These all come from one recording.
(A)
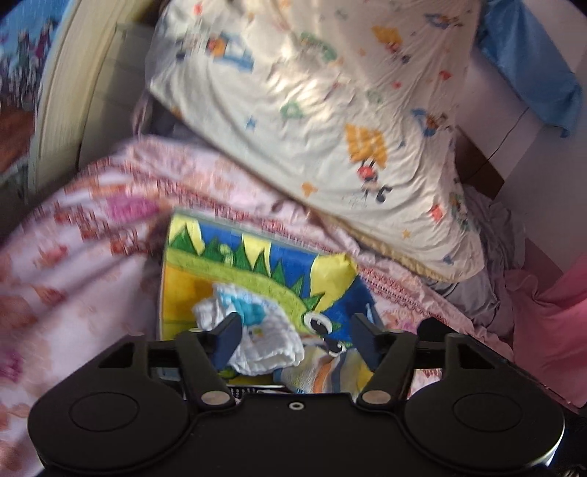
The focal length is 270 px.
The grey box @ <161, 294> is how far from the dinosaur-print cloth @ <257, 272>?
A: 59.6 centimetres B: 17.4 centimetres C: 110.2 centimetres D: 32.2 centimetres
B

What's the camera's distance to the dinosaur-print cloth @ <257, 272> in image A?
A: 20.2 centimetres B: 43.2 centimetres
B

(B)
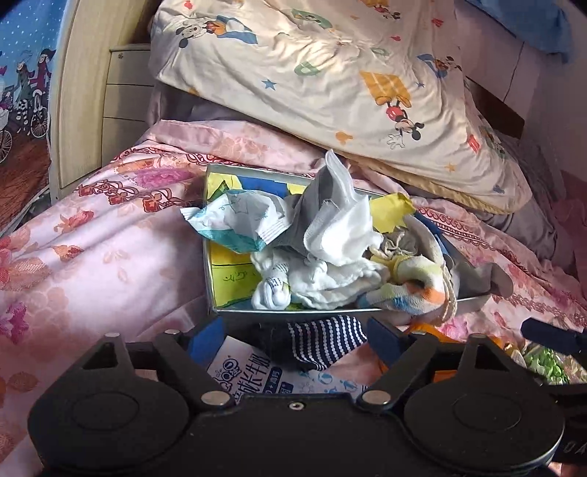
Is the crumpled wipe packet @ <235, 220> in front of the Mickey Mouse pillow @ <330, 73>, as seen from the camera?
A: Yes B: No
A

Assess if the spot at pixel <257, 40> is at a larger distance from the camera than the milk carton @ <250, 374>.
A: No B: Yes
B

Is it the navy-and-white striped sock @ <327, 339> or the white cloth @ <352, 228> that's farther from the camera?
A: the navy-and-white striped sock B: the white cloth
B

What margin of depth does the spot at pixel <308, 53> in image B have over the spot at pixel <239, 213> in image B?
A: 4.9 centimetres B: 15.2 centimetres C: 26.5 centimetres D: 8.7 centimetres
C

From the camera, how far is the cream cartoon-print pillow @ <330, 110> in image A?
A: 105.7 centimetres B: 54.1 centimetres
B

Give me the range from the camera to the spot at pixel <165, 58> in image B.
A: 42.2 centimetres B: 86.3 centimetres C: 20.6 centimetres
A

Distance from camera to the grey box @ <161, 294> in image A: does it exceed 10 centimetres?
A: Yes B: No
A

